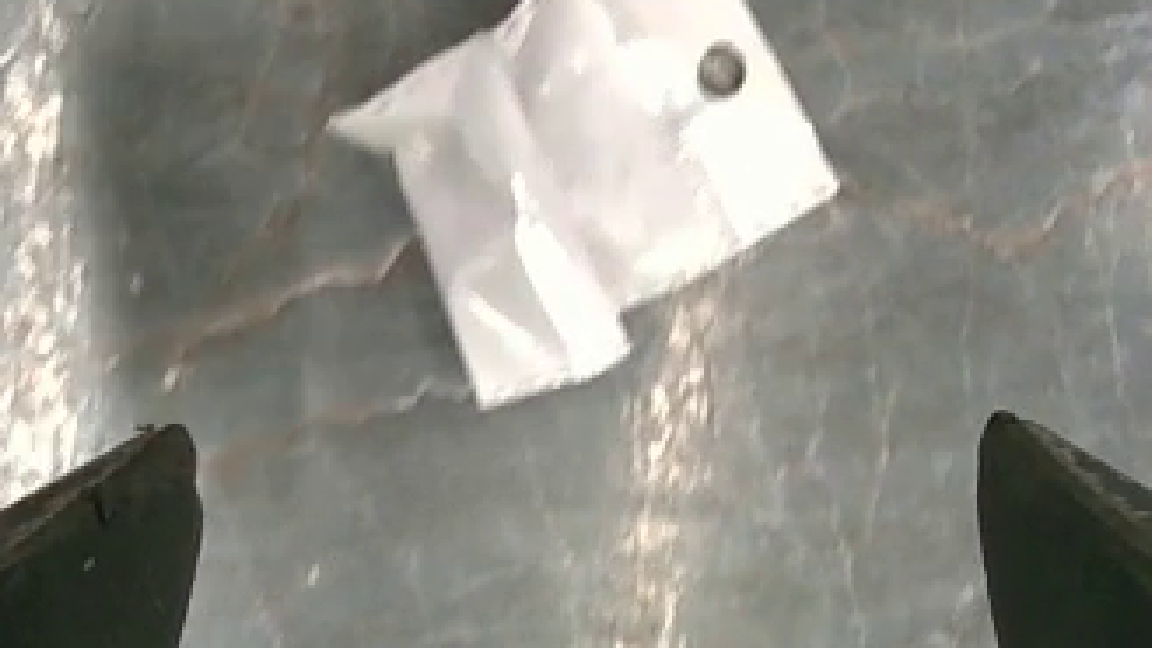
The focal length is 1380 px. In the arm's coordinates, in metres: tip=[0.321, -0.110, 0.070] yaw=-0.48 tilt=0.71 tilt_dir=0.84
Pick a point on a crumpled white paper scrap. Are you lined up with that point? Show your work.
Crumpled white paper scrap: at (590, 180)
Where the gripper would land if lowered straight down: (514, 363)
Error right in the image ~ 0.012 m
Error up in the image ~ 0.025 m
Image right, in the arm's axes = (cos(yaw), sin(yaw)) = (cos(-0.48), sin(-0.48)) = (0.887, -0.462)
Image up, in the arm's axes = (-sin(yaw), cos(yaw)) = (0.462, 0.887)
Move = error right * image right + error up * image up = 0.012 * (0.887, -0.462) + 0.025 * (0.462, 0.887) = (0.022, 0.017) m
New position = tip + move = (0.321, -0.110) + (0.022, 0.017) = (0.343, -0.093) m
Length of the move = sqrt(0.022**2 + 0.017**2) = 0.028 m
Lined up (within 0.02 m)? 0.028 >= 0.02, so no
